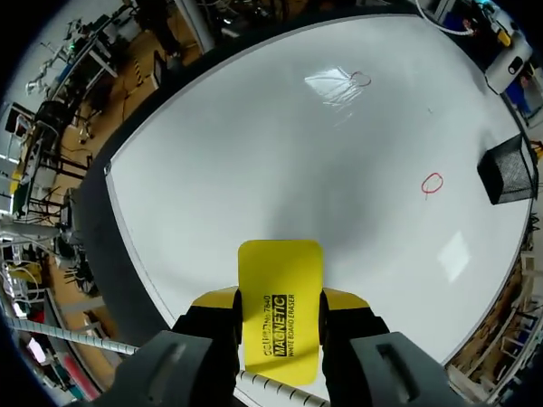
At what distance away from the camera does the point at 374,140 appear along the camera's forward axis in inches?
7.05

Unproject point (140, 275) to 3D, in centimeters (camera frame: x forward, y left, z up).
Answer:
(19.4, 17.3, -9.2)

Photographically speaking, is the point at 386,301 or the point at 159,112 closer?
the point at 386,301

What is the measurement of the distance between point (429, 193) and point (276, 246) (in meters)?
0.19

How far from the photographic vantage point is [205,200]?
194mm

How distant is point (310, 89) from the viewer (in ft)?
0.65

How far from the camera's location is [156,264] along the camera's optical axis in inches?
7.60

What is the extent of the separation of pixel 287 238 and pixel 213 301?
0.356 ft

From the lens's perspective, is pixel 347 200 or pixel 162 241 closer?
pixel 347 200

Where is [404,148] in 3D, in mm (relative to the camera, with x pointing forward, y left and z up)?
(173, -151, 64)

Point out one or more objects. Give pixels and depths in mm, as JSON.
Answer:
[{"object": "eraser", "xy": [281, 276], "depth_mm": 94}]

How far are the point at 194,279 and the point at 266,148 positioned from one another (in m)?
0.16

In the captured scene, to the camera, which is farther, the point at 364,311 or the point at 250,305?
the point at 250,305

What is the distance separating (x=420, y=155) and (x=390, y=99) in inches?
3.18

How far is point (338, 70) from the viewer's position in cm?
19.8

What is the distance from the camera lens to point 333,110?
19.0cm

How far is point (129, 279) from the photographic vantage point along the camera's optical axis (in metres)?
0.20

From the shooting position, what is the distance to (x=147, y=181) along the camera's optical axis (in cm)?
21.0
